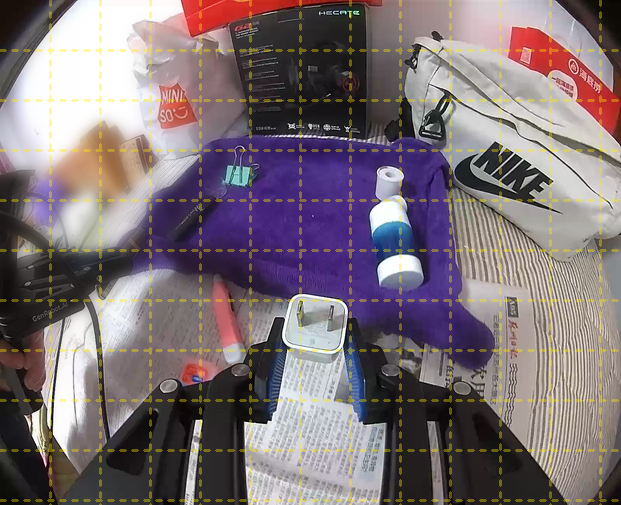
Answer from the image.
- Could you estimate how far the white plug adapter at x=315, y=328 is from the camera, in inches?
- approx. 4.1 inches
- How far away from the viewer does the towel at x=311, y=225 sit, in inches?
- approx. 9.5 inches
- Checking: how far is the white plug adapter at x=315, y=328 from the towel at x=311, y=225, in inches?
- approx. 6.1 inches
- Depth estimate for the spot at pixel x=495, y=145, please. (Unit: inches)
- approx. 7.0 inches
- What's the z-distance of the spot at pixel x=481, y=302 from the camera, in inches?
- approx. 6.8 inches
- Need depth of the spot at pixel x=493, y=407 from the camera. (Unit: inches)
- approx. 4.8 inches
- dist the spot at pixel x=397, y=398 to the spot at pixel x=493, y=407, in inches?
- approx. 5.7 inches
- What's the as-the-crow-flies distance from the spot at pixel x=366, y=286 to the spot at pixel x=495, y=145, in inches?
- approx. 8.5 inches
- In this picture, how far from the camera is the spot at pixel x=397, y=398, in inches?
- approx. 2.5 inches
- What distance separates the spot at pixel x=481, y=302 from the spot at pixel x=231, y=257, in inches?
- approx. 8.6 inches
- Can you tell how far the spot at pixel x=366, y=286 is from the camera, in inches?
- approx. 6.3 inches
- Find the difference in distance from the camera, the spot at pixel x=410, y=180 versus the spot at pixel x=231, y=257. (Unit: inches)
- approx. 3.1 inches
